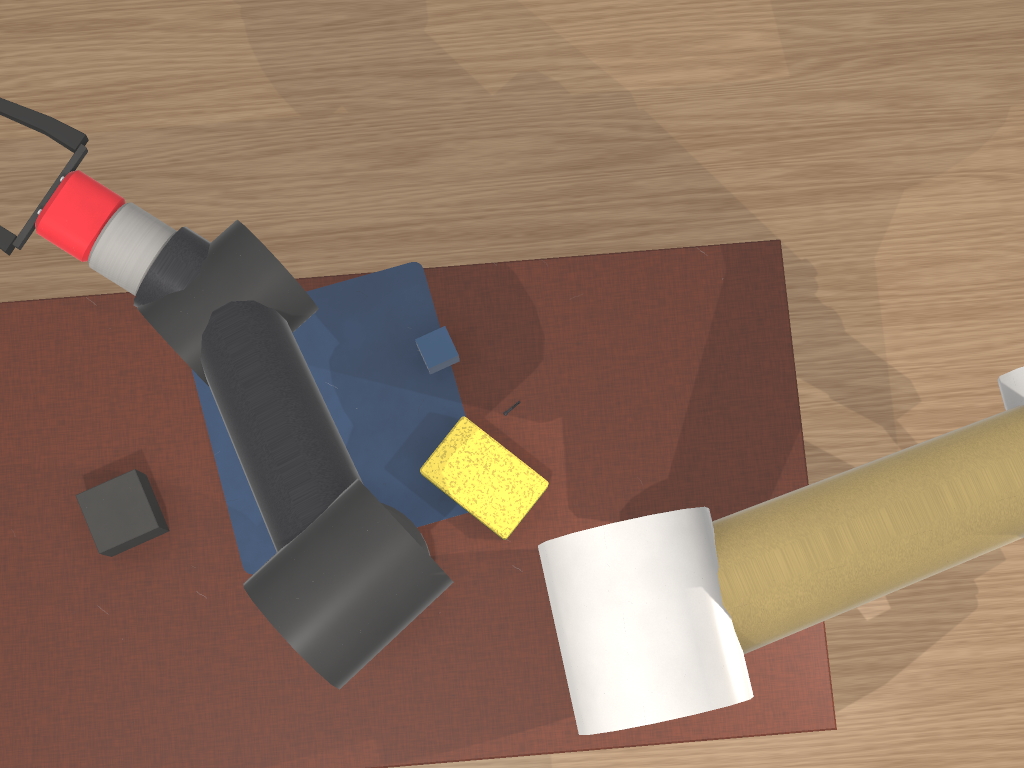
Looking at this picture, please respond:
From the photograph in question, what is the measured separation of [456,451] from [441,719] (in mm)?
267

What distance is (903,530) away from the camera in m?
1.003

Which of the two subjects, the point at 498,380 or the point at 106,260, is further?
the point at 498,380

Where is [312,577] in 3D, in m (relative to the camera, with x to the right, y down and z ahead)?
(-0.143, 0.138, 1.136)

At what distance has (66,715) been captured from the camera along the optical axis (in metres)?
1.584

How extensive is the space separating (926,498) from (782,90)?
56.52 inches

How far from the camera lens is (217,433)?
1631 millimetres

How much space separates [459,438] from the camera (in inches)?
63.05

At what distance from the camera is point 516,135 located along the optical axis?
2339 mm

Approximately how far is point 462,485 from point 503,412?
9.2 centimetres

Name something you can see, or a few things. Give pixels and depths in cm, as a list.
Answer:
- box (122, 513): 156.7 cm

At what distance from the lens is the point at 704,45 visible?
2.363 m

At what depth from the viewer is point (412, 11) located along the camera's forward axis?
2373mm

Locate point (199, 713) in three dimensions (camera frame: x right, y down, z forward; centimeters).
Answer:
(-31.1, 32.8, 158.5)

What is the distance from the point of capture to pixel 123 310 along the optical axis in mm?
1655

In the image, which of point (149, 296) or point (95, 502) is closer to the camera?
point (149, 296)

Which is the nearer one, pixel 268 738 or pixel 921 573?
pixel 921 573

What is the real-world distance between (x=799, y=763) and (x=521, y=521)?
78.6cm
